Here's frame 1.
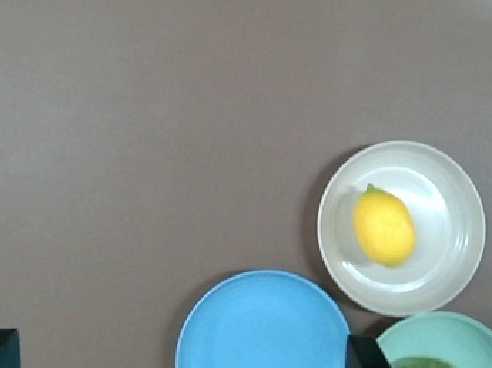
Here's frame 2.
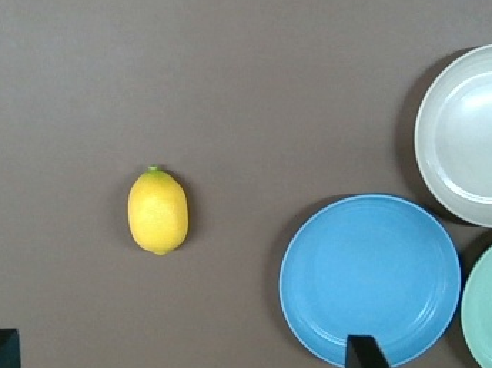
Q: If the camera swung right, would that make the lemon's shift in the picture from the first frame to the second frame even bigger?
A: yes
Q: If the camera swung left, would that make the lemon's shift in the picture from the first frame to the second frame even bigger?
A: no
